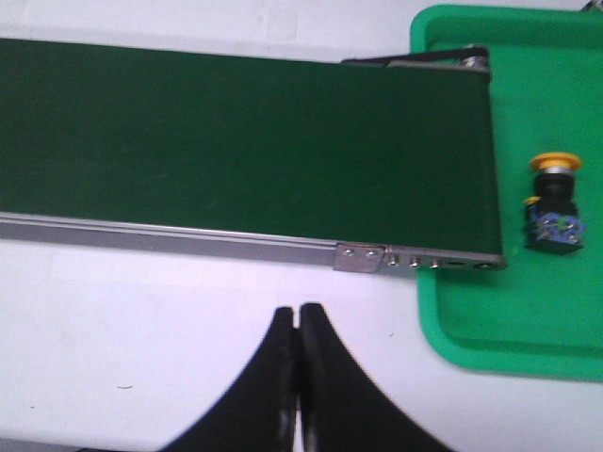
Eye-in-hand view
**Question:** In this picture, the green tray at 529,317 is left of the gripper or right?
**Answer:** Right

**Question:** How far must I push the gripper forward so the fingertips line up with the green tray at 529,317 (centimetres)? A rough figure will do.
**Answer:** 21 cm

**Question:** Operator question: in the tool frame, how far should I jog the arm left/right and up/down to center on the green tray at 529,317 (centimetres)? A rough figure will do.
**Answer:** Right by 17 cm, down by 13 cm

